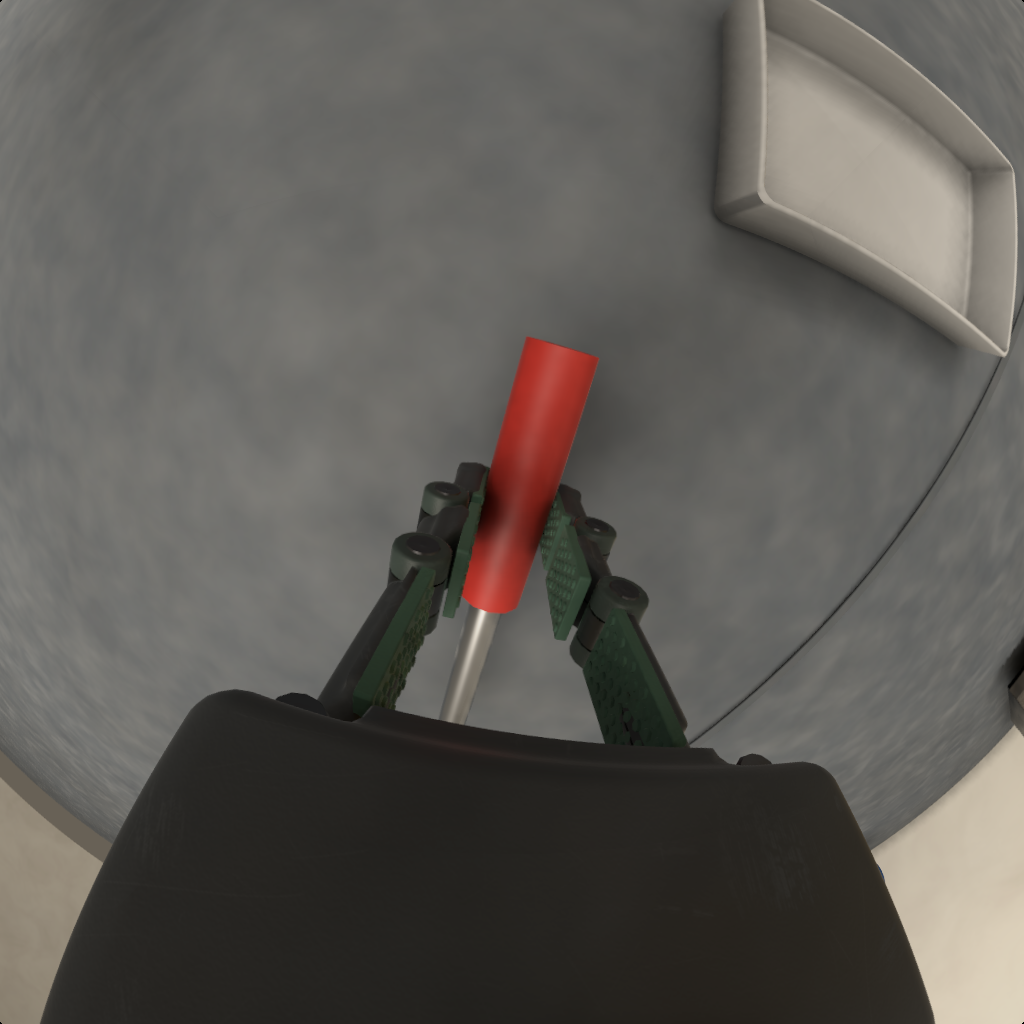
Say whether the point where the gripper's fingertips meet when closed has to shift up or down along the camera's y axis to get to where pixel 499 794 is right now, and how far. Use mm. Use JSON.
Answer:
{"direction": "down", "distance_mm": 25}

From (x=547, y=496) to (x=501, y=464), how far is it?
0.02 m

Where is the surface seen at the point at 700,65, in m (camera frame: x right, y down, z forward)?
(0.104, -0.246, 0.132)

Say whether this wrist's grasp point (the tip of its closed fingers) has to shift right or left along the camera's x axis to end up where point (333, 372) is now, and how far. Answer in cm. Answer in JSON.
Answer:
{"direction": "left", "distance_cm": 9.6}

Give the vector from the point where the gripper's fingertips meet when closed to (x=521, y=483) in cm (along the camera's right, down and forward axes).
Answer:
(0.3, -1.4, -1.3)

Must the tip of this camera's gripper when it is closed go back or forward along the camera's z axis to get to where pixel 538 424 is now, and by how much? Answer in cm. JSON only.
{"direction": "back", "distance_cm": 2.2}

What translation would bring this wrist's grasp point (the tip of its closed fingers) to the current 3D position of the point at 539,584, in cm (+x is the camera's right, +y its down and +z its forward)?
(1.6, 4.1, 9.6)

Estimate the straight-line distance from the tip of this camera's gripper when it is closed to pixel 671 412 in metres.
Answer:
0.12

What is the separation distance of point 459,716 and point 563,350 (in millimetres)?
191

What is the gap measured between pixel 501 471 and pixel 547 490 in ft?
0.06

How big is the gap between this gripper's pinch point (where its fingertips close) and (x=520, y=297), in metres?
0.11

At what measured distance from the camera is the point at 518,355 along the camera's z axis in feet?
0.69

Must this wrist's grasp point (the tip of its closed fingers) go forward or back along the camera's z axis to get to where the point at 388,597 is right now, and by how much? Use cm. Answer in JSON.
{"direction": "back", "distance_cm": 7.1}

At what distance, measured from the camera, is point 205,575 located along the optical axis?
267 mm

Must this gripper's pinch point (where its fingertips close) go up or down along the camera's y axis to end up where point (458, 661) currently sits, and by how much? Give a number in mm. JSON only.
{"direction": "down", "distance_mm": 70}

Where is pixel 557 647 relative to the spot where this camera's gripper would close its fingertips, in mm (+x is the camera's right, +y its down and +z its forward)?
(30, 90, 119)

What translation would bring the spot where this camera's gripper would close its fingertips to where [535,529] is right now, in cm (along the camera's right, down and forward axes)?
(0.8, 0.3, -0.2)

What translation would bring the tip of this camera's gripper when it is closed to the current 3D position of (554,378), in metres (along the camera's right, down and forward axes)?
(0.013, -0.048, -0.029)

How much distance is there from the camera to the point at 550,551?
16.2cm

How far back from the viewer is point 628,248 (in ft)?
0.61
